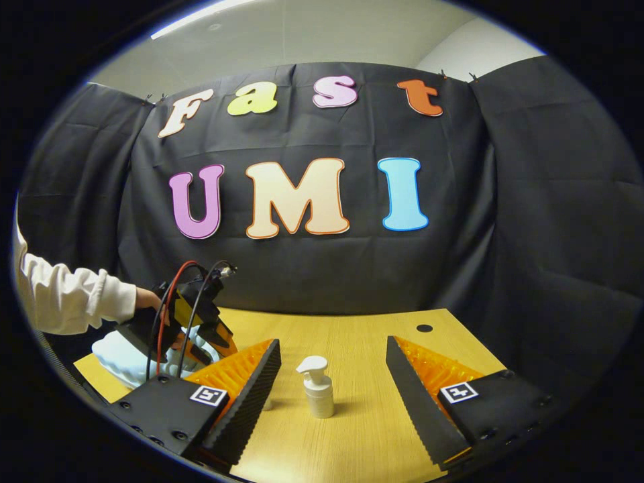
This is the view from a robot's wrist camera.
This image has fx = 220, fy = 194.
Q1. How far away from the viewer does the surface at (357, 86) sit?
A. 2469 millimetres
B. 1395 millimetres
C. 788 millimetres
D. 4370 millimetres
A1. C.

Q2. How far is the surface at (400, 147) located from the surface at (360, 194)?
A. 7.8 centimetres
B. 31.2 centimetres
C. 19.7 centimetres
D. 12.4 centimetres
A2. B.

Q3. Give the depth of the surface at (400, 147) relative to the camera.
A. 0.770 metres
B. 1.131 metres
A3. A.

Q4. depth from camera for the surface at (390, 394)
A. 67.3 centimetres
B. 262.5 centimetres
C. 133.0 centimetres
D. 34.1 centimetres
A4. D.

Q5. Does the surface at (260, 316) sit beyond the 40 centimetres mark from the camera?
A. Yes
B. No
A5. A.

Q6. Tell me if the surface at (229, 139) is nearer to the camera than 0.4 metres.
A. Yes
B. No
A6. B.

